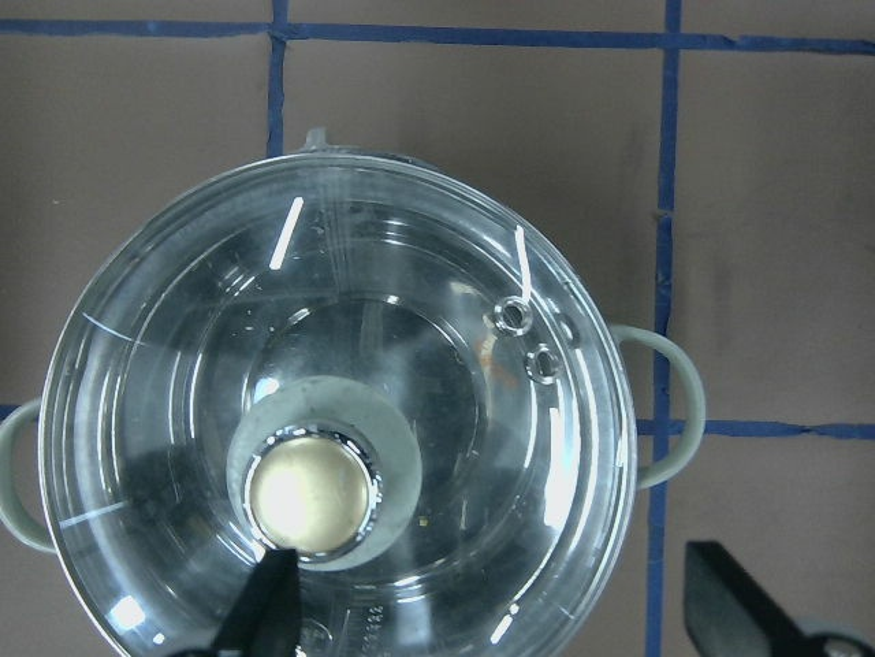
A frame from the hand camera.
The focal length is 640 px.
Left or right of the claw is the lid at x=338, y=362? Left.
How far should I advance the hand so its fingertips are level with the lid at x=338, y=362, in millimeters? 197 millimeters.
